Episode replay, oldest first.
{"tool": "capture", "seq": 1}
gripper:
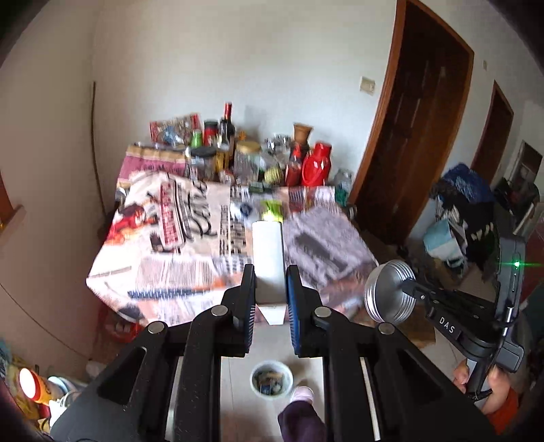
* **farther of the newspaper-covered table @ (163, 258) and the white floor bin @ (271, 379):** the white floor bin
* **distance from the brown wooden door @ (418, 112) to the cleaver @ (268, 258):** 199.5 cm
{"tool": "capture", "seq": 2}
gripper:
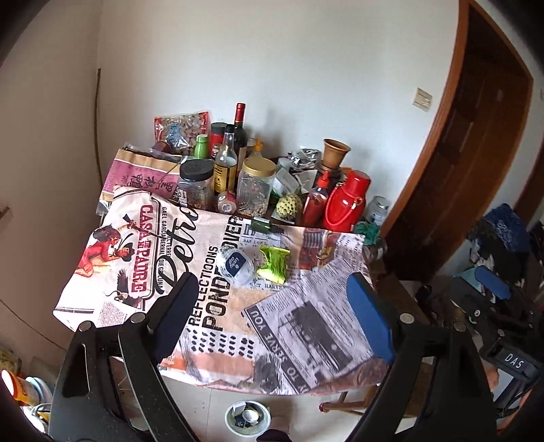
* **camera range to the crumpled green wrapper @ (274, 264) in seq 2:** 46.4 cm
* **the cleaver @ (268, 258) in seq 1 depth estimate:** 11.1 cm
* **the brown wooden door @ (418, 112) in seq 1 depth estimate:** 131.5 cm
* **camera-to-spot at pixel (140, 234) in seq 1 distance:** 49.5 cm
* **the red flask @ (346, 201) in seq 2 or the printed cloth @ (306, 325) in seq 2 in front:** the printed cloth
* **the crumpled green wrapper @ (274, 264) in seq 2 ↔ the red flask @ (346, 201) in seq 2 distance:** 25.2 cm
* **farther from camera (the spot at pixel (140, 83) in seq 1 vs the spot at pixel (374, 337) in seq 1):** the spot at pixel (140, 83) in seq 1
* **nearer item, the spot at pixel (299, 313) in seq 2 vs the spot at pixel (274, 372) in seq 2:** the spot at pixel (274, 372) in seq 2
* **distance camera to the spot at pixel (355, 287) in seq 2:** 10.3 cm
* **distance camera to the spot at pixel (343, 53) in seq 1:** 73.7 cm
